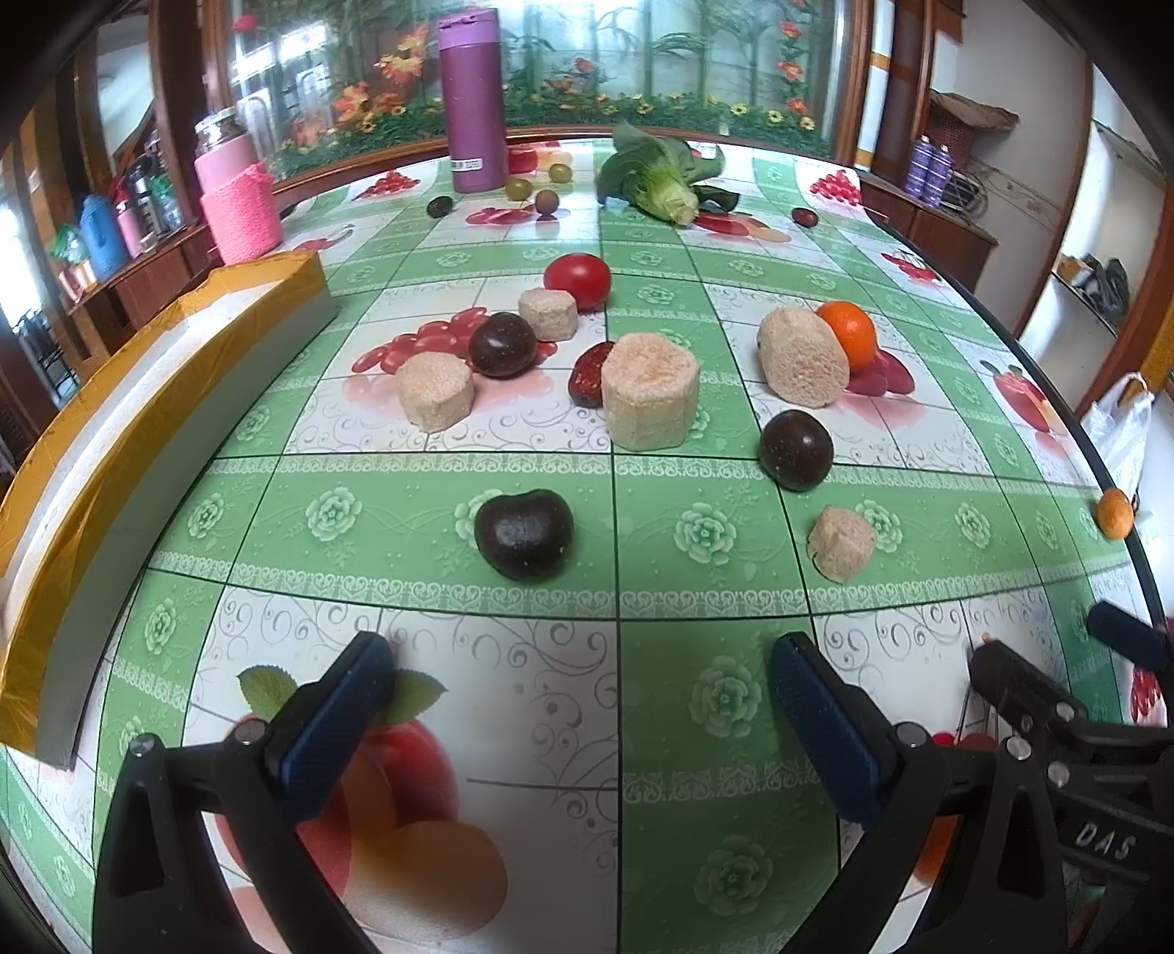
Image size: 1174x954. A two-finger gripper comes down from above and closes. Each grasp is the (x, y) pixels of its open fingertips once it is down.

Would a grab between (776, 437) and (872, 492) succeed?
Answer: No

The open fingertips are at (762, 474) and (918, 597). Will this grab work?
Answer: No

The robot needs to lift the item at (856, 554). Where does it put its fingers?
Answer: [[824, 608], [852, 502]]

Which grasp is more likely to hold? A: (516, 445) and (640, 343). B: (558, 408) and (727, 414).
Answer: B

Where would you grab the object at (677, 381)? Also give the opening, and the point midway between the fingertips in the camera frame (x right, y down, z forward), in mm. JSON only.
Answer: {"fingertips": [[571, 407], [720, 428]], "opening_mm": 53, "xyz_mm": [23, -31, 153]}

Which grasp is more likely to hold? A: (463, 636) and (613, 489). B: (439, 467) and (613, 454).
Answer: A

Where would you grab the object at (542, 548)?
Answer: [[429, 555], [628, 541]]

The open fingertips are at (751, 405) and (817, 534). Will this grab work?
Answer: No

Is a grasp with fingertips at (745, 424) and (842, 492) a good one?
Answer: Yes

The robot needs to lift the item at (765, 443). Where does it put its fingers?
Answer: [[729, 462], [843, 458]]

